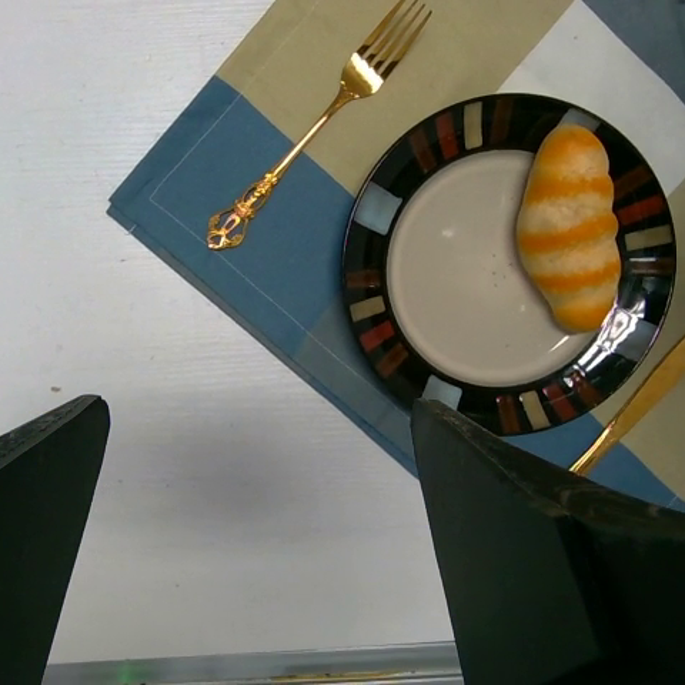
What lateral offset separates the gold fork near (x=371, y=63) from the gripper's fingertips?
2.6 in right
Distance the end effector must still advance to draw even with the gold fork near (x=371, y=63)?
11.7 in
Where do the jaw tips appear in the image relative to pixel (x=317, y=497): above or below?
above
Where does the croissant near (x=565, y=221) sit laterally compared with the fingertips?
7.1 in right
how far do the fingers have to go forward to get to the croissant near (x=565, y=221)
7.7 in
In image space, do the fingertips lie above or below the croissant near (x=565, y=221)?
below
